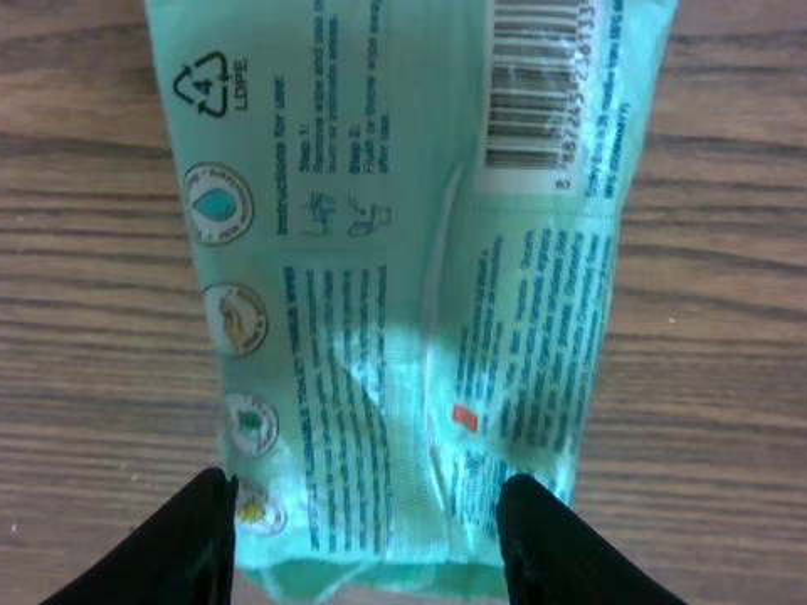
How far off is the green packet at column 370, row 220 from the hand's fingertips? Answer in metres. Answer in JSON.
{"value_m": 0.048}
